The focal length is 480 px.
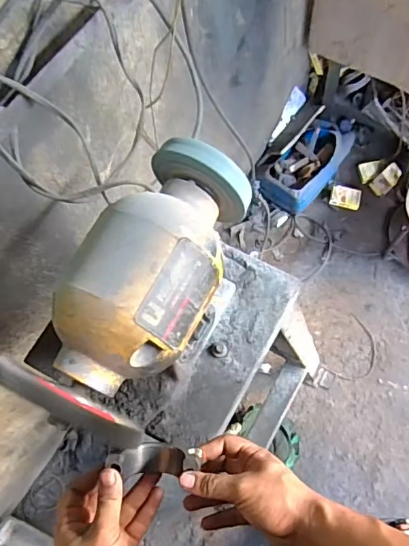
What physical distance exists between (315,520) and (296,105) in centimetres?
138.8

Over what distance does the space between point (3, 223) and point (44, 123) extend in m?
0.17

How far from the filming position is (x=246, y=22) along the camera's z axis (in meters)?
1.10

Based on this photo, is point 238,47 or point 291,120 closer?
point 238,47

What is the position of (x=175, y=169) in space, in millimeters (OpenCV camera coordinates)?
(-29, -105, 521)

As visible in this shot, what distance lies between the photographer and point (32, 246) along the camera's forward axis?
88.5 cm

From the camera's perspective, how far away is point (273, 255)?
1.47 metres

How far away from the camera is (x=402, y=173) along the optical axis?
4.849ft

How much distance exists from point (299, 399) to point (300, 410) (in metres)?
0.03

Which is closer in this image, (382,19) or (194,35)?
(194,35)

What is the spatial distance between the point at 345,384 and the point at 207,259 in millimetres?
990

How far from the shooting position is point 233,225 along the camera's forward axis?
151.8 cm

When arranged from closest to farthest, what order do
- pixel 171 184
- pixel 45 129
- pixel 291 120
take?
pixel 171 184 < pixel 45 129 < pixel 291 120

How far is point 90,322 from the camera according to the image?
421mm

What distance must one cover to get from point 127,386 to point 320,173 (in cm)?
109.2

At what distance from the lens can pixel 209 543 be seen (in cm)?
120.4

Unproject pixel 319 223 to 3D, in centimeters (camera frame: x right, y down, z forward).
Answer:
(35.0, -14.5, 147.8)

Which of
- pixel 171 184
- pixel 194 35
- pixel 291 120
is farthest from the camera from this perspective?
pixel 291 120

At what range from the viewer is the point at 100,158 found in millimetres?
912

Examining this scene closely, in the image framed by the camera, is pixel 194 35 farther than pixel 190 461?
Yes

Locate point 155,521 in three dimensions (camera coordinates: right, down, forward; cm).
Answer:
(-13.0, 65.8, 122.2)

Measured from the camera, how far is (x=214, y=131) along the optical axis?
1200mm

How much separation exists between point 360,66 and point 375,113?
15.8cm
